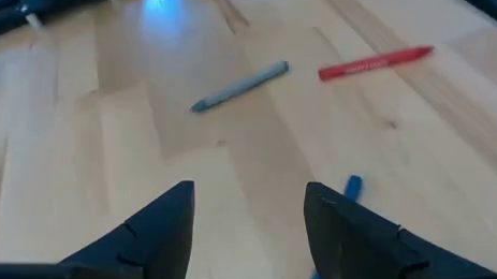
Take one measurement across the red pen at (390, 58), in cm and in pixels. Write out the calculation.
Physical size ~ 8.8 cm
Edge pixels: (319, 75), (433, 49)
Apparent size = sqrt((433 - 319)**2 + (75 - 49)**2) = 117 px
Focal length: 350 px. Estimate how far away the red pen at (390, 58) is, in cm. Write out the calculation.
Distance from the camera = focal length * physical size / apparent size = 350 * 8.8 / 117 = 26.3 cm
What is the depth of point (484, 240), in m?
0.181
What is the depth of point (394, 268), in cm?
6.1
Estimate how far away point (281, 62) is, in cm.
28.6
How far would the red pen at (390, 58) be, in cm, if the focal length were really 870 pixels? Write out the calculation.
Distance from the camera = focal length * physical size / apparent size = 870 * 8.8 / 117 = 65.4 cm
